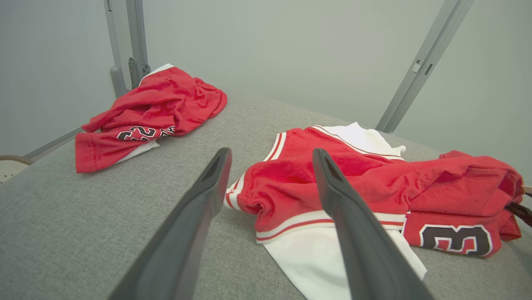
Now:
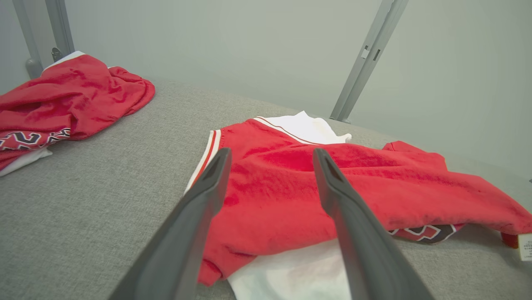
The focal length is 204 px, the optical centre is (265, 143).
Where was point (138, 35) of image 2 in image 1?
[202, 49]
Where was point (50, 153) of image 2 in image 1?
[158, 145]
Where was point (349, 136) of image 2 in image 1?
[403, 148]
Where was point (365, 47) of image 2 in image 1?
[417, 62]
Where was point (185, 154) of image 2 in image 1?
[260, 154]
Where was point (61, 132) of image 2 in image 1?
[169, 129]
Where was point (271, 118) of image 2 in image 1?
[327, 127]
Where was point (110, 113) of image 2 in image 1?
[199, 116]
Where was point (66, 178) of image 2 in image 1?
[174, 165]
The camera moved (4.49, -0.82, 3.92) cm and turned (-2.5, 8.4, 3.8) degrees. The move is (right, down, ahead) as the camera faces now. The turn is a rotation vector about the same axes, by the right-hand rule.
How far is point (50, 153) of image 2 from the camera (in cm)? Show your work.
Match in image 1: (158, 145)
Lens distortion: too large to triangulate
Depth ≈ 19.2 cm
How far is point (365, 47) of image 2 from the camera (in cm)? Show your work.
Match in image 1: (417, 62)
Lens distortion: small
Corrected for the turn = (417, 62) rotated by (2.5, -8.4, -3.8) degrees = (372, 51)
Disparity in x = 372 - 365 = 7 px, too small to triangulate
Depth ≈ 55.1 cm
